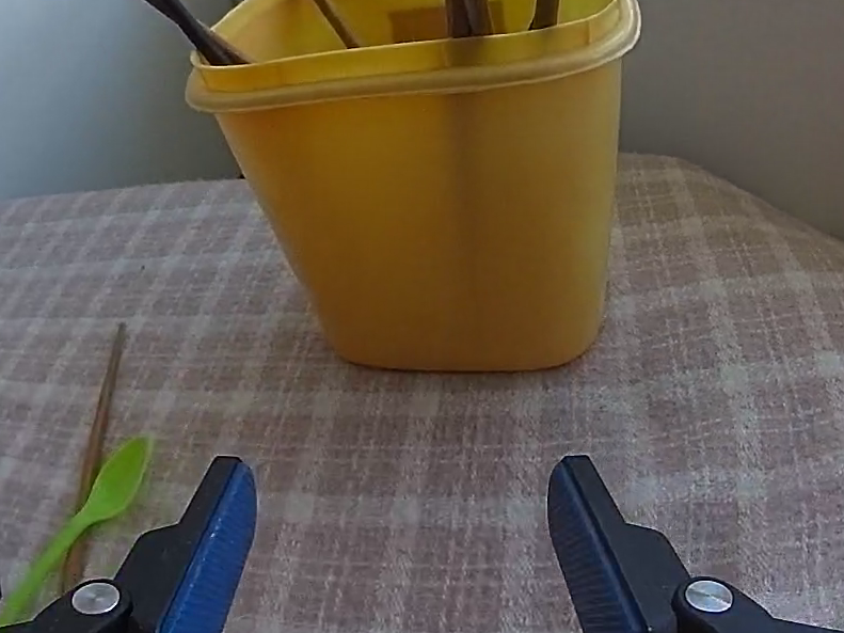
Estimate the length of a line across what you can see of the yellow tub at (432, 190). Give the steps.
Physical span ≈ 11.6 cm
Opposite edges: (234, 152), (616, 157)
Span in the image = √((616 - 234)² + (157 - 152)²) = 382 px
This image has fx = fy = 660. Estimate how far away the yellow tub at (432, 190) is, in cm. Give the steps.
Distance from the camera = focal length · physical span / span in the image = 660 · 11.6 / 382 = 20.0 cm
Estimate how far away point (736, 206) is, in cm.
29.5
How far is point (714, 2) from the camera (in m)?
0.296
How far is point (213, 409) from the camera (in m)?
0.265
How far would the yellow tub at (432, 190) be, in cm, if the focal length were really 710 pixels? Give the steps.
Distance from the camera = focal length · physical span / span in the image = 710 · 11.6 / 382 = 21.6 cm
